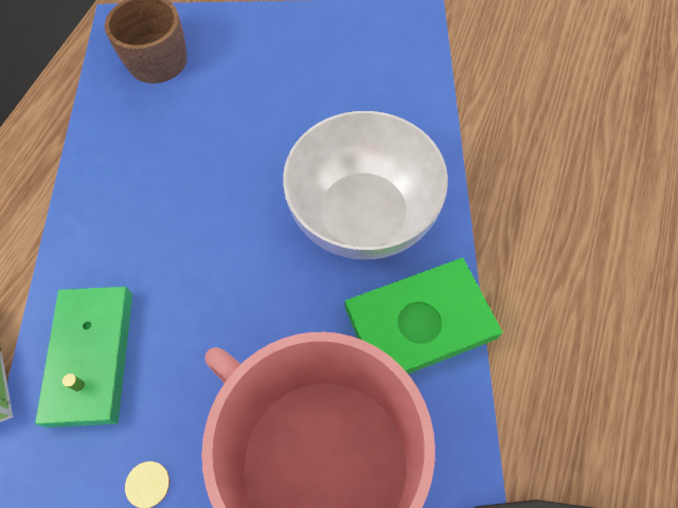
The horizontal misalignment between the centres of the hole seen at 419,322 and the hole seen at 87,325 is 0.202 m.
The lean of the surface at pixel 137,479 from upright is 90 deg.
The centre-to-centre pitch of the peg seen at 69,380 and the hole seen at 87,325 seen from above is 0.036 m.
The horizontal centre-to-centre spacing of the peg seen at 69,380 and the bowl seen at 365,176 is 0.209 m.
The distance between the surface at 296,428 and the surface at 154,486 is 0.084 m.
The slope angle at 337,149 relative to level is 58 deg.
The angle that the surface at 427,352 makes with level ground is 0 deg.
